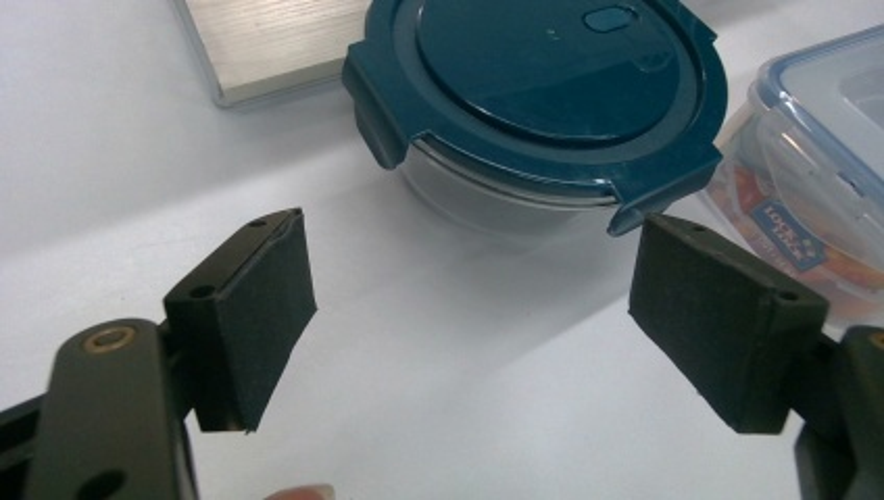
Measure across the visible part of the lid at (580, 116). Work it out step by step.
Actual size: about 14.0 cm
Endpoints: (357, 116), (722, 116)
Size in pixels = 722 - 357 = 365 px
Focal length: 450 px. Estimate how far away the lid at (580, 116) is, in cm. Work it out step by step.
Depth = focal length * actual size / size in pixels = 450 * 14.0 / 365 = 17.3 cm
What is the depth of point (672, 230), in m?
0.09
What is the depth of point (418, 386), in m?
0.18
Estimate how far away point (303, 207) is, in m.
0.21
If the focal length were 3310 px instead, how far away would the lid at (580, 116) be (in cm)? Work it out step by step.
Depth = focal length * actual size / size in pixels = 3310 * 14.0 / 365 = 127.0 cm
